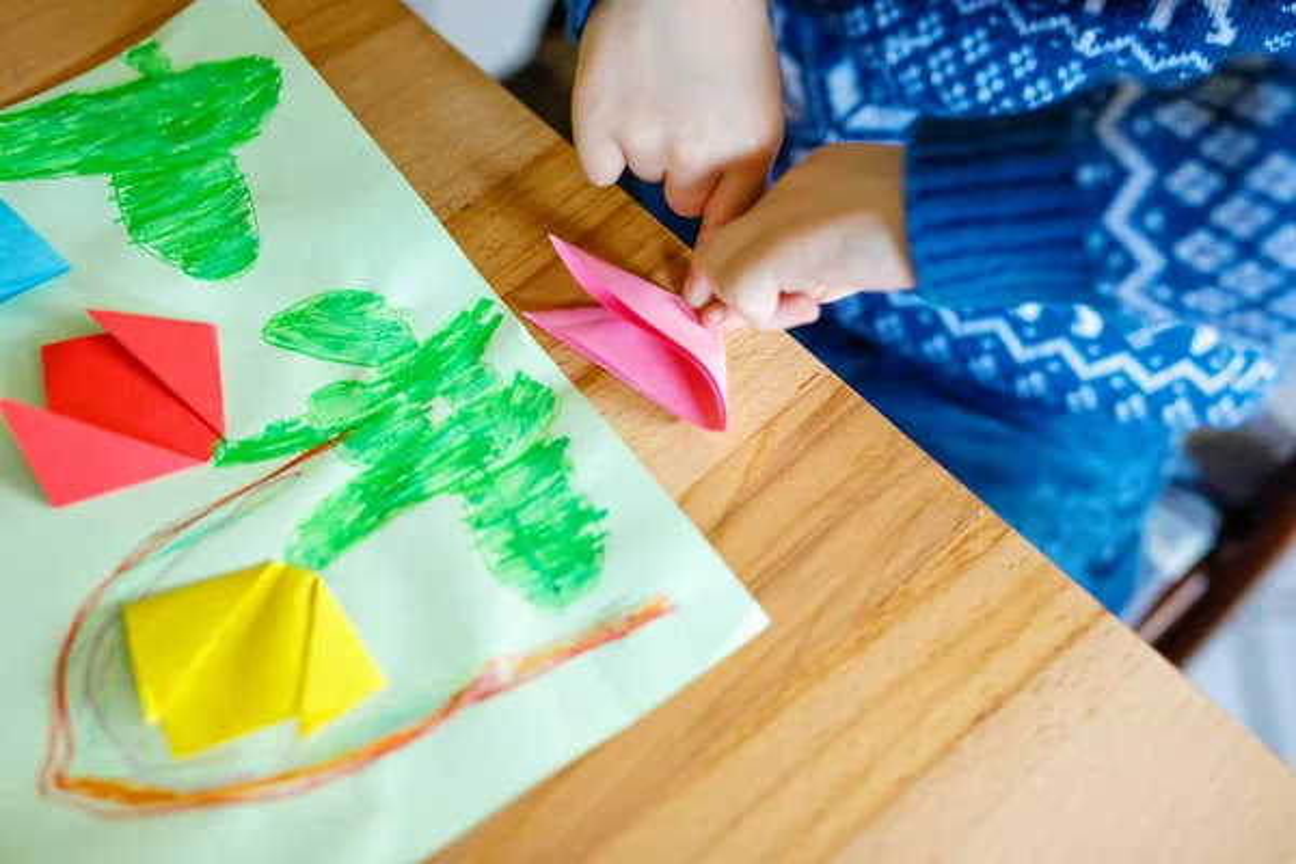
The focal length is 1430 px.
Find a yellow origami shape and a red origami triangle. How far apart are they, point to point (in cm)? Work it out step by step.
Yellow origami shape: pixel (245, 657), depth: about 40.6 cm
Red origami triangle: pixel (122, 396), depth: about 44.7 cm
Difference in the image plane: about 9.0 cm
Depth difference = 44.7 - 40.6 = 4.1 cm
Distance = sqrt(difference in the image plane^2 + depth difference^2) = sqrt(9.0^2 + 4.1^2) = 9.9 cm
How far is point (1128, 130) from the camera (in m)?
0.41
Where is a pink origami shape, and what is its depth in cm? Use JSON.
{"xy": [642, 340], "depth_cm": 47.1}
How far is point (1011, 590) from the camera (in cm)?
42.8
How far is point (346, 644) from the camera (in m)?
0.41
